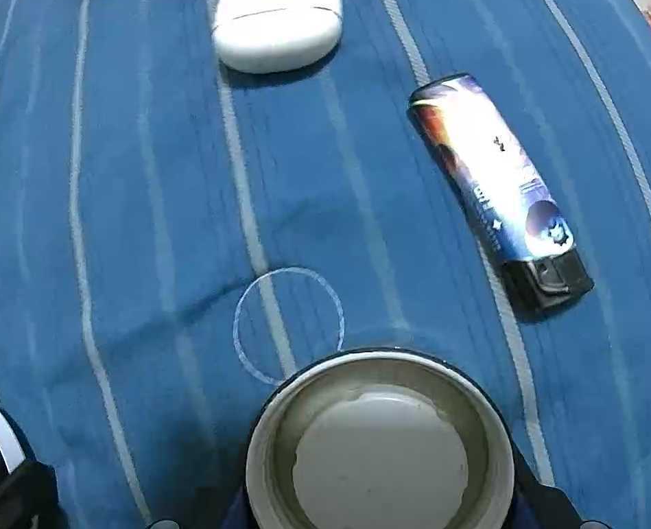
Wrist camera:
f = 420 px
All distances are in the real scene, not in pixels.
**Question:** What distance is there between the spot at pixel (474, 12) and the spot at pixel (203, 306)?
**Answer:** 15.0 cm

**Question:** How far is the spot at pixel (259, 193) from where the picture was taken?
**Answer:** 13.6 cm

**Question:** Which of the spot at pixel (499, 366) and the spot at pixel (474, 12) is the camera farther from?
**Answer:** the spot at pixel (474, 12)

